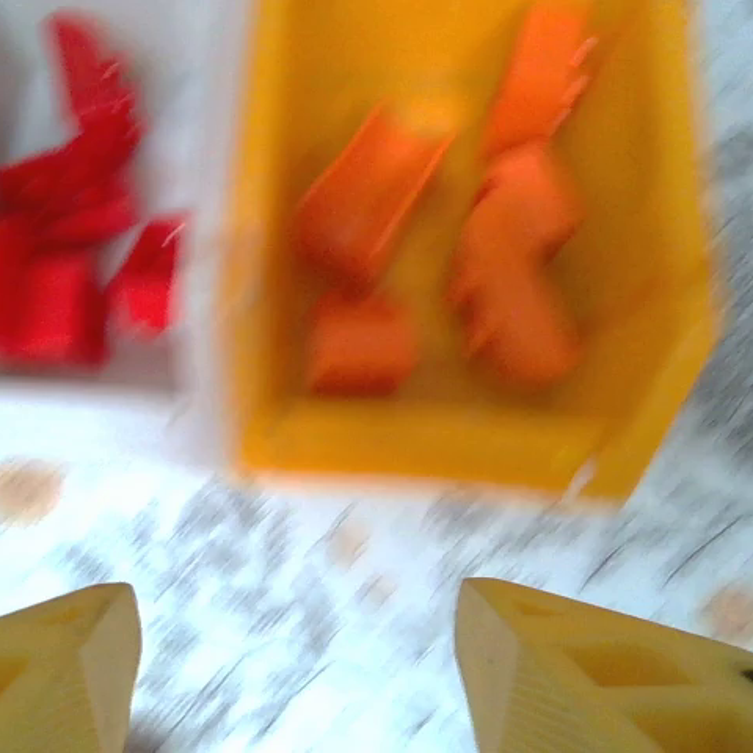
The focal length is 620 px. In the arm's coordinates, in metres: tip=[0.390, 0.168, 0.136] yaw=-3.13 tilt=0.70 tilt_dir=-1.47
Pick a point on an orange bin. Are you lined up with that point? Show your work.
Orange bin: at (328, 58)
Spot straight below the gripper: (319, 570)
Error right in the image ≈ 0.008 m
Error up in the image ≈ 0.190 m
Image right, in the arm's axes = (cos(yaw), sin(yaw)) = (cos(-3.13), sin(-3.13)) = (-1.000, -0.012)
Image up, in the arm's axes = (-sin(yaw), cos(yaw)) = (0.012, -1.000)
Move = error right × image right + error up × image up = 0.008 × (-1.000, -0.012) + 0.190 × (0.012, -1.000) = (-0.006, -0.190) m
Goal = tip + move = (0.390, 0.168) + (-0.006, -0.190) = (0.384, -0.022) m
Distance to move = √((-0.006)² + (-0.190)²) = 0.190 m
Lined up (within 0.02 m)? 0.190 ≥ 0.02, so no
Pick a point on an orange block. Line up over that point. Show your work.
Orange block: at (364, 352)
Spot straight below the gripper: (319, 570)
Error right in the image ≈ 0.016 m
Error up in the image ≈ 0.067 m
Image right, in the arm's axes = (cos(yaw), sin(yaw)) = (cos(-3.13), sin(-3.13)) = (-1.000, -0.012)
Image up, in the arm's axes = (-sin(yaw), cos(yaw)) = (0.012, -1.000)
Move = error right × image right + error up × image up = 0.016 × (-1.000, -0.012) + 0.067 × (0.012, -1.000) = (-0.015, -0.067) m
Goal = tip + move = (0.390, 0.168) + (-0.015, -0.067) = (0.375, 0.101) m
Distance to move = √((-0.015)² + (-0.067)²) = 0.069 m
Lined up before moving (within 0.02 m)? 0.069 ≥ 0.02, so no
